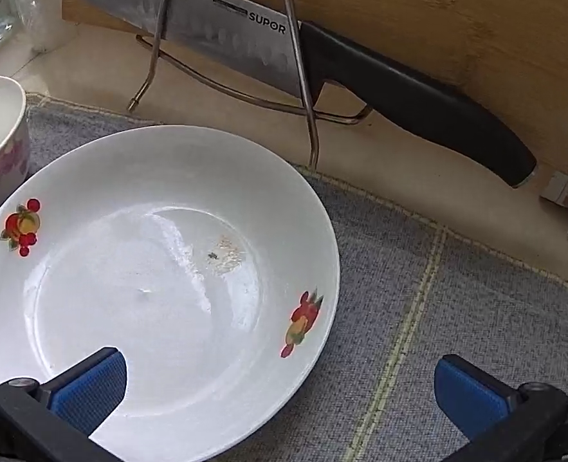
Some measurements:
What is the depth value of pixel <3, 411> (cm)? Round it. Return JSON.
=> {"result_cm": 7}
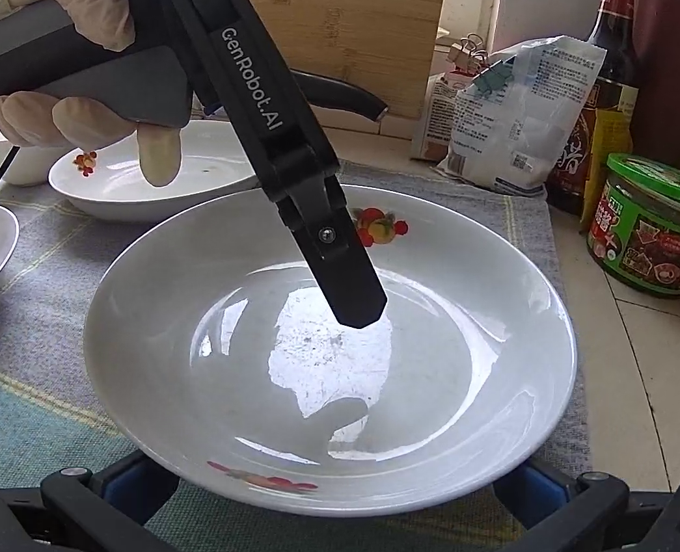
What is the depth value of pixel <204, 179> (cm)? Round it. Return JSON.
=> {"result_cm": 37}
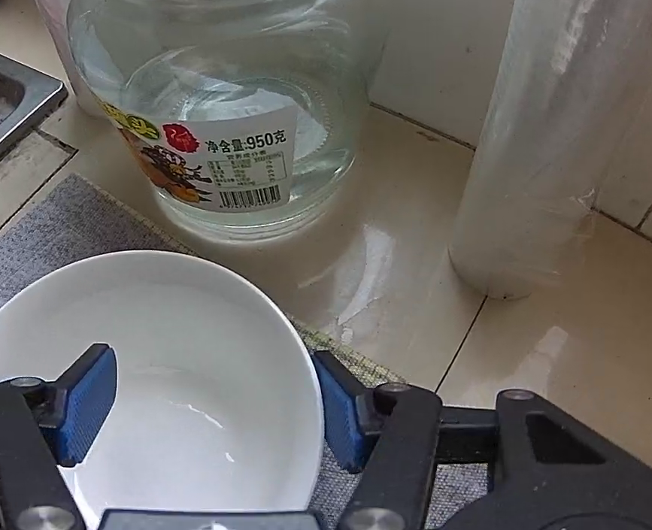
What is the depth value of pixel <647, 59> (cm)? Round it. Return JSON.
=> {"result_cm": 12}
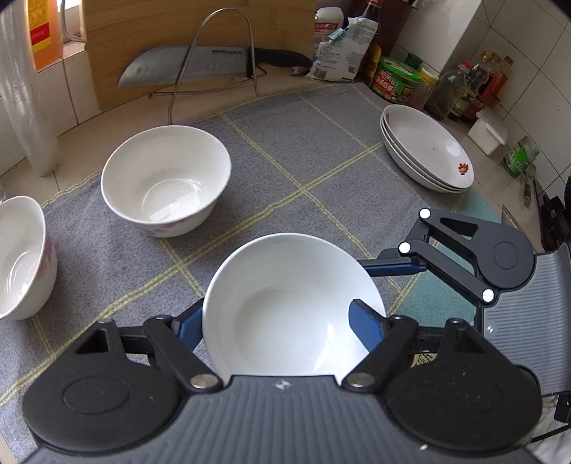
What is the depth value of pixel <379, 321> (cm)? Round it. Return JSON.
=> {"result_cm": 11}
